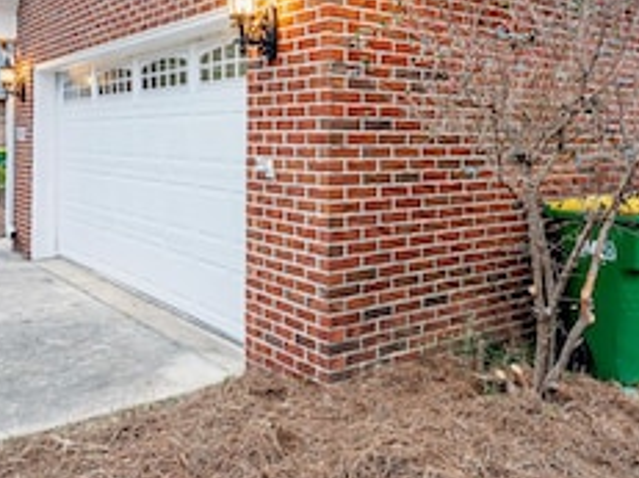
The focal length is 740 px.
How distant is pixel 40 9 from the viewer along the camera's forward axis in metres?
8.66

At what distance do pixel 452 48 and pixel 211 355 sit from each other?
9.00 ft

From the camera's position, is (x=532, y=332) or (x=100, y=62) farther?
(x=100, y=62)

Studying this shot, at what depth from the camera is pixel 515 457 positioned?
3.31 meters

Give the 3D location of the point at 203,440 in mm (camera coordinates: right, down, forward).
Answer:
(-514, 904, 3762)

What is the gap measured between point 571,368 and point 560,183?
1280 millimetres

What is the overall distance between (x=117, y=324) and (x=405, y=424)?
3204 millimetres

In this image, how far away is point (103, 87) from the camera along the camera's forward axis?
7705 mm

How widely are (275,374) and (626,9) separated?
285 centimetres

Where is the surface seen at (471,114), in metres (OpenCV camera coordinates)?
(0.82, -0.67, 3.81)

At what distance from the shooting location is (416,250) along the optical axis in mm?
4384

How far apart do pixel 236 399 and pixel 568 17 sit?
265cm

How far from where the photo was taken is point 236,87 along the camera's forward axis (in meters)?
5.23

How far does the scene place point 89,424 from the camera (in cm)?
417

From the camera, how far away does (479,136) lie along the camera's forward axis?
3553 mm

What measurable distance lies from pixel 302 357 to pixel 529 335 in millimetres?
1661

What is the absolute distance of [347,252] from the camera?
4.10 meters

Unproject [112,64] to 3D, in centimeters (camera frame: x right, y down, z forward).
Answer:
(-204, -178, 743)

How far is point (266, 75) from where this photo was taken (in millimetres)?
4444
